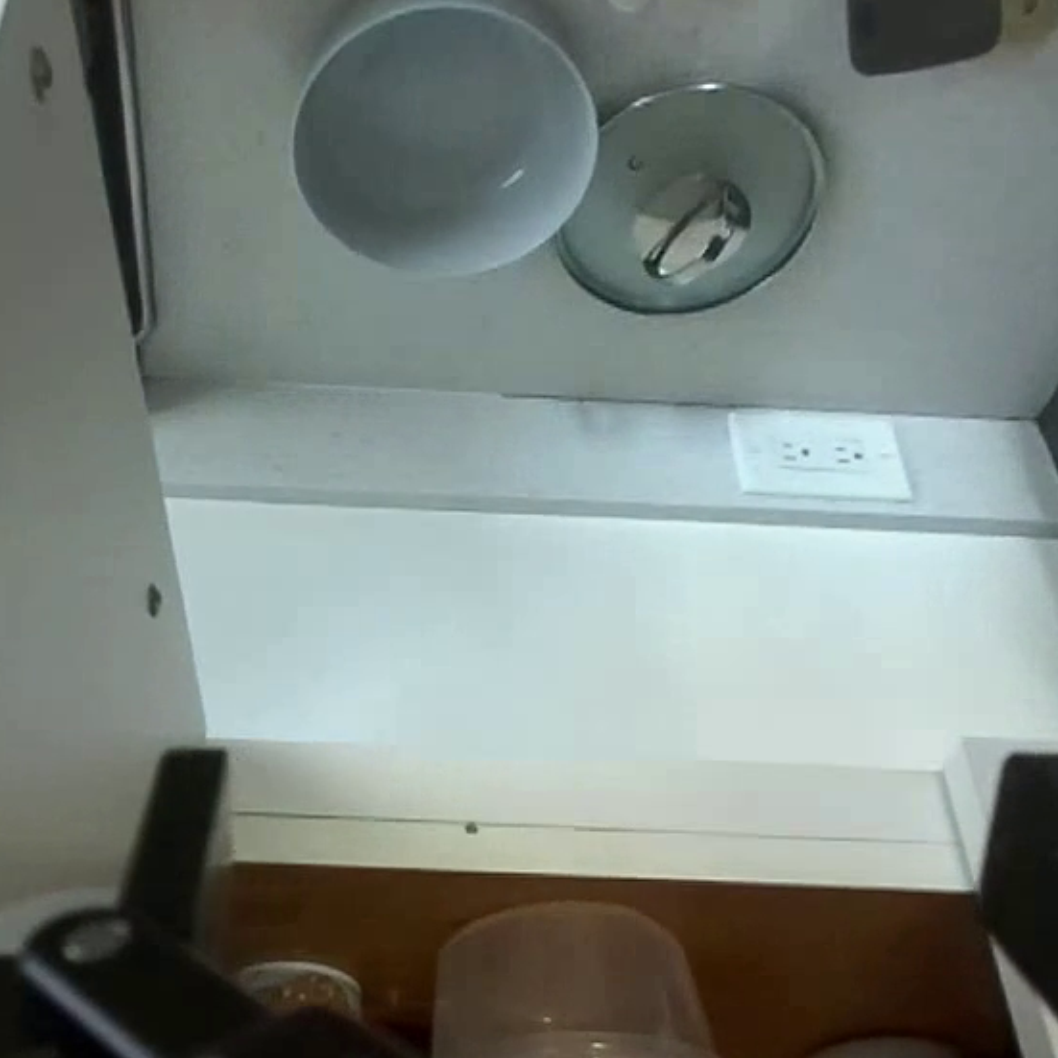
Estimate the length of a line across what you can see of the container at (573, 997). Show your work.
Actual size ≈ 9.5 cm
Opposite edges: (433, 1029), (699, 1001)
Apparent size = √((699 - 433)² + (1029 - 1001)²) = 267 px
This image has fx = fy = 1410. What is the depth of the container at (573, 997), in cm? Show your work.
Distance from the camera = focal length × actual size / apparent size = 1410 × 9.5 / 267 = 50.2 cm
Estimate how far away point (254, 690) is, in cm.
90.4
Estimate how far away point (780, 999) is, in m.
0.57
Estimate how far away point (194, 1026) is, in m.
0.10
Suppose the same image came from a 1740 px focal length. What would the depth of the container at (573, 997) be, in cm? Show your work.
Distance from the camera = focal length × actual size / apparent size = 1740 × 9.5 / 267 = 61.9 cm
